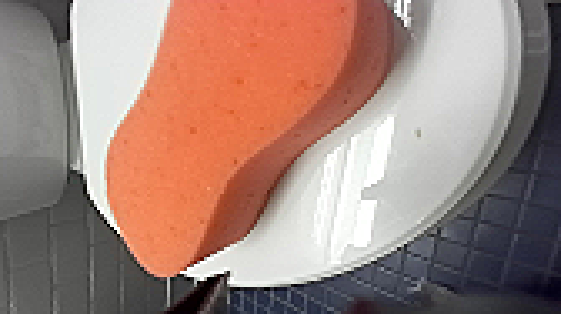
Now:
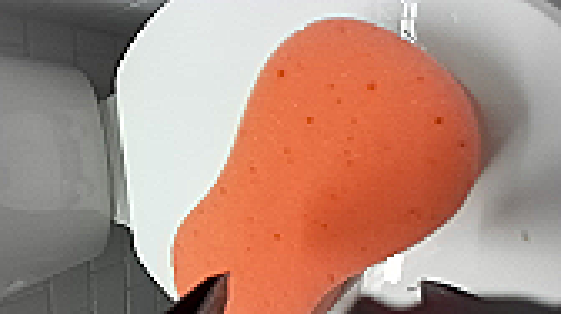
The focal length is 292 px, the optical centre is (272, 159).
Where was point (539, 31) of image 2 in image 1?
out of view
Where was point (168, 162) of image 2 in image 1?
[125, 103]
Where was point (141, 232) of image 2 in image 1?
[97, 174]
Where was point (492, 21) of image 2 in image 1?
out of view
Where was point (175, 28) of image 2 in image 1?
out of view
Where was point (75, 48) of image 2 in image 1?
out of view
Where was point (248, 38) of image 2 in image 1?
out of view
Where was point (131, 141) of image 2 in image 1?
[89, 83]
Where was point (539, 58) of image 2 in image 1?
out of view
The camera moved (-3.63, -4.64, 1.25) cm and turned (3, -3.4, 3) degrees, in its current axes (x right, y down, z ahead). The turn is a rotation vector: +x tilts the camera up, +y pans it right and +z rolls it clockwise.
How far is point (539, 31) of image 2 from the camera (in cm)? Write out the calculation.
Same point in image 1: out of view, so can't triangulate
Depth by eye ≈ 13.3 cm
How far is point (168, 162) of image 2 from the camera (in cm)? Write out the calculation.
Same point in image 1: (125, 103)
Lens distortion: small
With the camera's turn undone = (125, 103) rotated by (-3, 3.4, -3) degrees = (145, 127)
Parallax in y = 127 - 162 = -35 px
Pixels from centre = 127 - 159 = -32 px
Depth = (focal length · move down - pixels from centre · move ahead) / parallax = (292 · (-4.64) - (-32) · 1.25) / (-35) = (-1354.88 - (-40)) / (-35) = -1314.88 / (-35) = 37.6 cm
